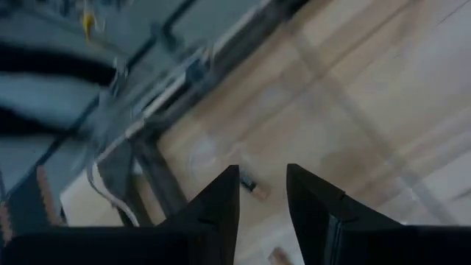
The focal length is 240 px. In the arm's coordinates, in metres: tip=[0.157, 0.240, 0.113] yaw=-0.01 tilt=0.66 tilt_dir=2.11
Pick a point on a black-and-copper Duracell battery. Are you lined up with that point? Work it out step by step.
Black-and-copper Duracell battery: at (249, 184)
Going straight down, the gripper lands at: (297, 179)
Offset right in the image ≈ -0.046 m
Offset up in the image ≈ -0.003 m
Image right, in the arm's axes = (cos(yaw), sin(yaw)) = (cos(-0.01), sin(-0.01)) = (1.000, -0.010)
Image up, in the arm's axes = (-sin(yaw), cos(yaw)) = (0.010, 1.000)
Move = offset right * image right + offset up * image up = -0.046 * (1.000, -0.010) + (-0.003) * (0.010, 1.000) = (-0.046, -0.003) m
Goal = tip + move = (0.157, 0.240) + (-0.046, -0.003) = (0.111, 0.237) m
Distance to move = sqrt((-0.046)^2 + (-0.003)^2) = 0.046 m
Lined up (within 0.02 m)? 0.046 >= 0.02, so no
